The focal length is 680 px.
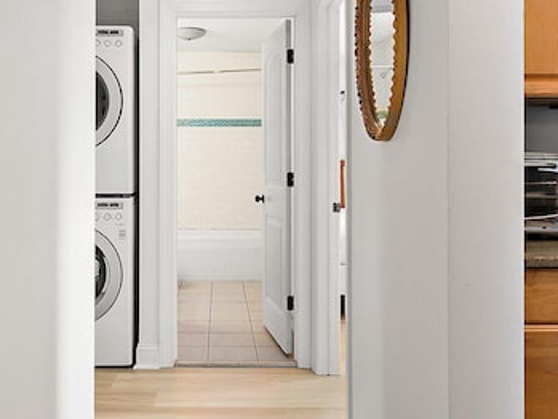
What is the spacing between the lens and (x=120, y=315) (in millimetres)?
3902

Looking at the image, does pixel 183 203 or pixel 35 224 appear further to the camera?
pixel 183 203

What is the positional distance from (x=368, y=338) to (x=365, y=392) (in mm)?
225

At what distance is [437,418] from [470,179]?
23.8 inches

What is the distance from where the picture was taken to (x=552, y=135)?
9.06ft

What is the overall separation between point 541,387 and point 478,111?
2.69ft

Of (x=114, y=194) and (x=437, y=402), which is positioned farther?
(x=114, y=194)

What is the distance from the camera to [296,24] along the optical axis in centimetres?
393

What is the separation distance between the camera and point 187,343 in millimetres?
4560

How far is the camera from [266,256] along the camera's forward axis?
477 centimetres

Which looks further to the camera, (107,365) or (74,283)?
(107,365)

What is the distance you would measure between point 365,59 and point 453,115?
0.82 meters

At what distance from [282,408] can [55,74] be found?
2066 mm

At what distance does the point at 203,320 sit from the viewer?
5.22 metres

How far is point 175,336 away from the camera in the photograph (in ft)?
13.1

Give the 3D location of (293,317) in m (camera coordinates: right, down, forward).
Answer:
(0.08, 0.65, 4.19)

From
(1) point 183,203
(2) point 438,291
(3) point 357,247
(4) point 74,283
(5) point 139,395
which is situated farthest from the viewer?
(1) point 183,203

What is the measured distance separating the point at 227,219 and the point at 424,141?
5302mm

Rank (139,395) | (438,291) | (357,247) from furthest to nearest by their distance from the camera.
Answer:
(139,395) → (357,247) → (438,291)

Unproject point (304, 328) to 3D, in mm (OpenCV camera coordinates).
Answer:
(139, 685, 4008)

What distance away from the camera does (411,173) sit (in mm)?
1973

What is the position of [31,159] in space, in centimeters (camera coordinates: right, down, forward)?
(-65, -13, 172)

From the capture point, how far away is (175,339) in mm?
4019
